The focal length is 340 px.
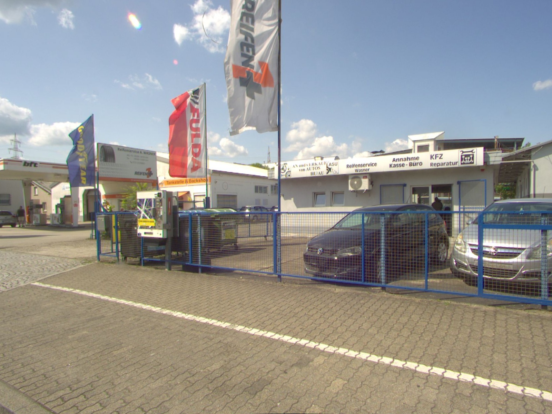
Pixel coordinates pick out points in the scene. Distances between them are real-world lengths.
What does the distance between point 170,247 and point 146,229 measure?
68 cm

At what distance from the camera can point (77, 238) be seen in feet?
58.3

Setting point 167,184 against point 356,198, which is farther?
point 167,184

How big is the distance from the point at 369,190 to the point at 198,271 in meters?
9.31

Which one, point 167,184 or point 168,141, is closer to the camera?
point 168,141

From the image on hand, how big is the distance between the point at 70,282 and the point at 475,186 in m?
13.1

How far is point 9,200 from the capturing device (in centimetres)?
5116

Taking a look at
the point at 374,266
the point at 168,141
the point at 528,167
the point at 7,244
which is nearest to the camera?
the point at 374,266

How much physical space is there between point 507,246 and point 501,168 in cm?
975

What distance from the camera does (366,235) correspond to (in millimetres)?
5423

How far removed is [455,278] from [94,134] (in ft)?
58.1

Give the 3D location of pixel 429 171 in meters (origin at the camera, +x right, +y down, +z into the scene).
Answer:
(6.19, -1.36, 13.44)

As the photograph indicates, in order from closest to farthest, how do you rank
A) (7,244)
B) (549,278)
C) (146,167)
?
(549,278), (146,167), (7,244)

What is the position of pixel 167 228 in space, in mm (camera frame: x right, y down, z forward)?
(-2421, 474, 7685)

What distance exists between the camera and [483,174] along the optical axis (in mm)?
12373

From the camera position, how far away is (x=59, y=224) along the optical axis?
29545 mm

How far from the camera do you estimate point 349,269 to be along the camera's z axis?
611 centimetres

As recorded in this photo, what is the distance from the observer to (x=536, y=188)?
2672 centimetres

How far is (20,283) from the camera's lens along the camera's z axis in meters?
6.99

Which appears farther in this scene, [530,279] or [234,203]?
[234,203]

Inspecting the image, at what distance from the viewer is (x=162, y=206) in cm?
761

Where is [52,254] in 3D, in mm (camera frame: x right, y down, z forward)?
(-7179, 1476, 11239)

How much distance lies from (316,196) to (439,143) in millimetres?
65144
